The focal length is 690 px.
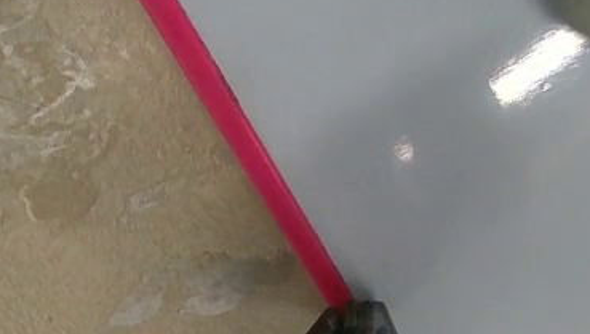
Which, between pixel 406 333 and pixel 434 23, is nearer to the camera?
pixel 434 23

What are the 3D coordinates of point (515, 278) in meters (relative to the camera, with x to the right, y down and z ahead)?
(0.049, 0.025, 0.145)

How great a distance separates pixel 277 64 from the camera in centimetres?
12.6

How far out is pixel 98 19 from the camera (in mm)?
124

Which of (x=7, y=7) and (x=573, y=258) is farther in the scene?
(x=573, y=258)

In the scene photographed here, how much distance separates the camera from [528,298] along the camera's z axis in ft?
0.484

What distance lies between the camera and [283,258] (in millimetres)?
143

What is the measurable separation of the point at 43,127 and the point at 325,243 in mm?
57

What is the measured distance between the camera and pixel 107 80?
0.421ft

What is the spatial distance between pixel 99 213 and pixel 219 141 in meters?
0.028

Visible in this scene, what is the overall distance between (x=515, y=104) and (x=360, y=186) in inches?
1.35

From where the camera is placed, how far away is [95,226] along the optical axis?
0.140 meters

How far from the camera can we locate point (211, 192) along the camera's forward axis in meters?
0.137

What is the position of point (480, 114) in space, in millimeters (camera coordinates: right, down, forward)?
(36, -10, 131)

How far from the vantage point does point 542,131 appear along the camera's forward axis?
13.2cm

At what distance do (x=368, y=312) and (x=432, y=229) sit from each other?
0.022m

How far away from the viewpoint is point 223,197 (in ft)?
0.452

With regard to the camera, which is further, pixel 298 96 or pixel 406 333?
pixel 406 333

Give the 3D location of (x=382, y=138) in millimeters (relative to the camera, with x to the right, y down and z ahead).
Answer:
(17, -5, 132)

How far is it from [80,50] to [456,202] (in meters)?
0.076

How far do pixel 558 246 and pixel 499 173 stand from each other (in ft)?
0.077
